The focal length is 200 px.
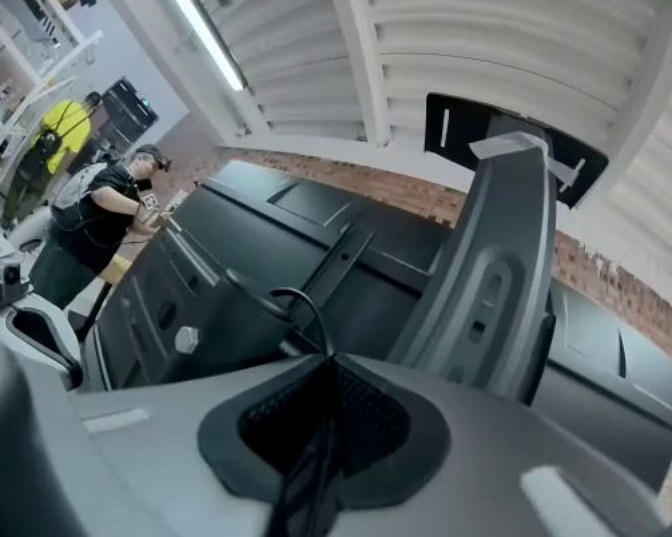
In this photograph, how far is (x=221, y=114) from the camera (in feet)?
5.888

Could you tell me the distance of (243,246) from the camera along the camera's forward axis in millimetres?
288

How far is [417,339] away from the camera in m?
0.101

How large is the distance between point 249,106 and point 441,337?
2570mm

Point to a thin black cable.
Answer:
(323, 330)

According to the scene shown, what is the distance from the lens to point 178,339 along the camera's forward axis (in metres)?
0.092

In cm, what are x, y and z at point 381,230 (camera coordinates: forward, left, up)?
(26.1, -6.0, 5.0)

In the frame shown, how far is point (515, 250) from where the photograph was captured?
0.101 m

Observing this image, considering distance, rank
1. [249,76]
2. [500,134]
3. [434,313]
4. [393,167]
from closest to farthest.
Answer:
[434,313]
[500,134]
[393,167]
[249,76]

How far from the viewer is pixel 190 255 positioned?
184 millimetres

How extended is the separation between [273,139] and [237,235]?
1.958m

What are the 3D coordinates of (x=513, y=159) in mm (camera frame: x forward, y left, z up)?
(123, -149, 89)

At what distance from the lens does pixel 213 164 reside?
1.908 meters

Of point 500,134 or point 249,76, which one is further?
point 249,76

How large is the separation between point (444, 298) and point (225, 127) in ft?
9.383

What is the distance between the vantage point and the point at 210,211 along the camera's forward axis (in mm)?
352

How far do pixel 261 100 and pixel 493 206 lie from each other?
7.974ft

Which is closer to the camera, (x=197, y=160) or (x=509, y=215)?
(x=509, y=215)
